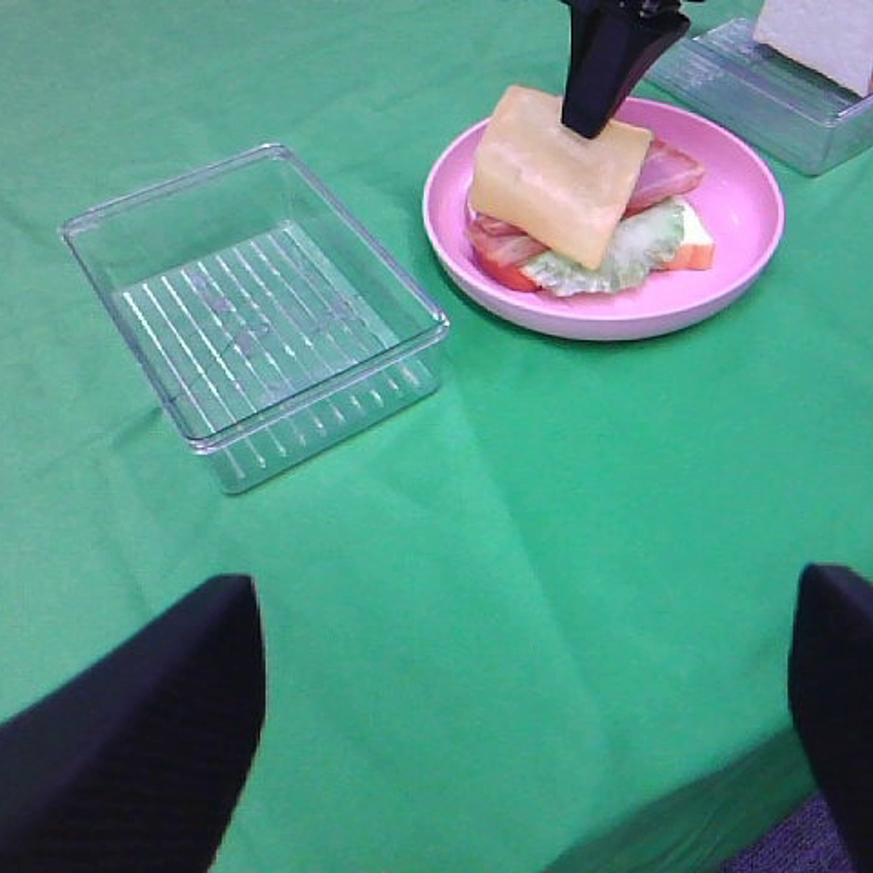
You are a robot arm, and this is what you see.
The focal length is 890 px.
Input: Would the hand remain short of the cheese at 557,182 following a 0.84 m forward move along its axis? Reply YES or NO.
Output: NO
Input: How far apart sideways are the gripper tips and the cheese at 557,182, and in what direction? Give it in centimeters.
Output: right 2.3 cm
